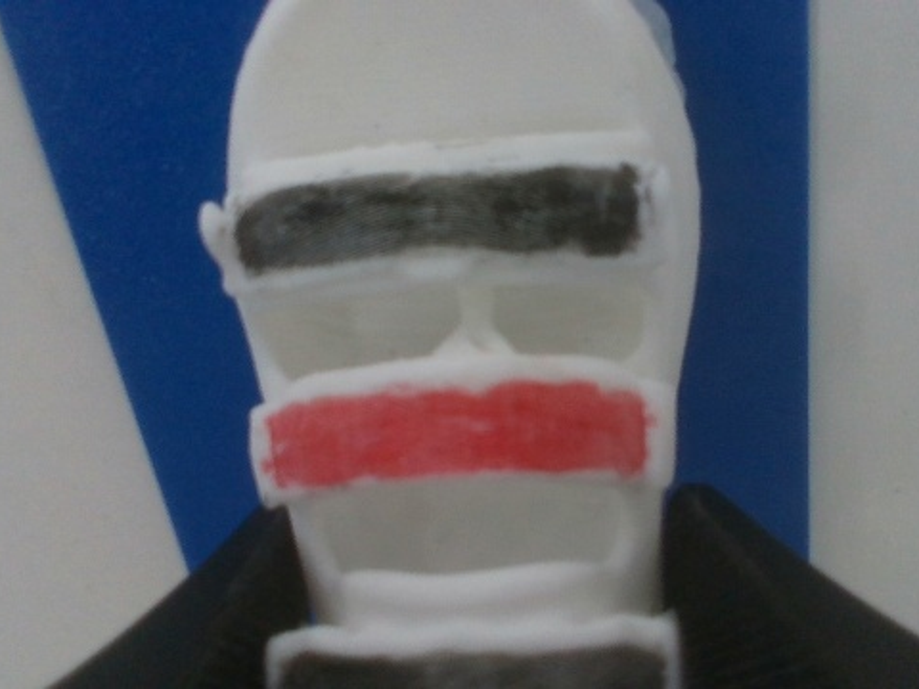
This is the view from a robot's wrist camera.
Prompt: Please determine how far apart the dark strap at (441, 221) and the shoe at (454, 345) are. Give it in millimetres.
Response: 11 millimetres

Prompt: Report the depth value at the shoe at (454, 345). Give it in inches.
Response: 3.1 inches

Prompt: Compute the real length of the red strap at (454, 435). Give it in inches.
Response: 1.4 inches

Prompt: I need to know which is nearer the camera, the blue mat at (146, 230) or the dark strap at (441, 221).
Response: the dark strap

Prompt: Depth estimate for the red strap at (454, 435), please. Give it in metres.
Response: 0.075 metres

